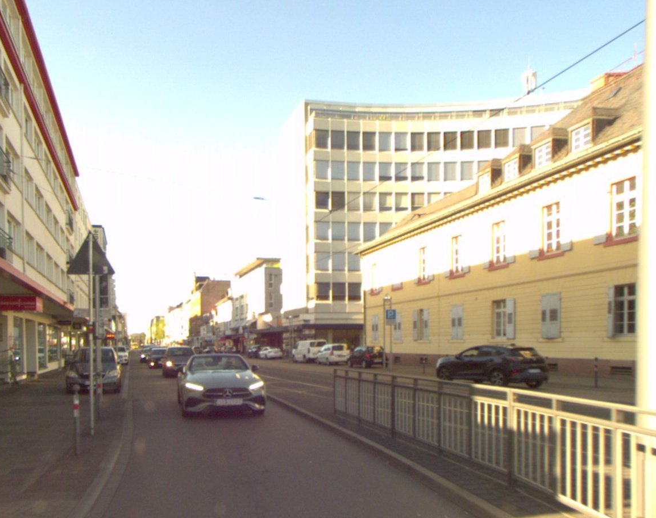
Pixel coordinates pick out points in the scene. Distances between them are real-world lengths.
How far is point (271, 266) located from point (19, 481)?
2751 inches

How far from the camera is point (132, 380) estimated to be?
23140mm

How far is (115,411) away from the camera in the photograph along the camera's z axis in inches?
475

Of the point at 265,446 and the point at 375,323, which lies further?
the point at 375,323

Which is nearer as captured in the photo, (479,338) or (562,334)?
(562,334)

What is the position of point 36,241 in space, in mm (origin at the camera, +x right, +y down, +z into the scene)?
(-14129, -974, 23670)

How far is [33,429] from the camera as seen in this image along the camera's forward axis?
364 inches

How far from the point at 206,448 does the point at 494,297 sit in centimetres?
2353

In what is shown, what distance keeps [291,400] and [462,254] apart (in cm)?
2029

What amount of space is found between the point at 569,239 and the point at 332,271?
109ft

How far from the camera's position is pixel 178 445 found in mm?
8134

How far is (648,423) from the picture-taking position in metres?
4.33

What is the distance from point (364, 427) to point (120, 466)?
13.8 ft

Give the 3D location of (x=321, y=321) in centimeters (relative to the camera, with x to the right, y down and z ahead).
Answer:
(-101, 668, 5541)

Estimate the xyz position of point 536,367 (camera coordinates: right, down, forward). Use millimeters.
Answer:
(6325, 3456, 16977)

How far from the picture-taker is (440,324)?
3338 centimetres

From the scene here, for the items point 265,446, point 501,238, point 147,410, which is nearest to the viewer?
point 265,446

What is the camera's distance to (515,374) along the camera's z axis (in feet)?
58.0

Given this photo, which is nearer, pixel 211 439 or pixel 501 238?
pixel 211 439

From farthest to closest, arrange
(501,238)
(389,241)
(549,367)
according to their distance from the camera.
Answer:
(389,241) > (501,238) > (549,367)

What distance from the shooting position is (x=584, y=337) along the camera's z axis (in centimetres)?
2357

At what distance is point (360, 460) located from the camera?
23.8 ft

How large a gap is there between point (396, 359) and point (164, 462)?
32.4 m
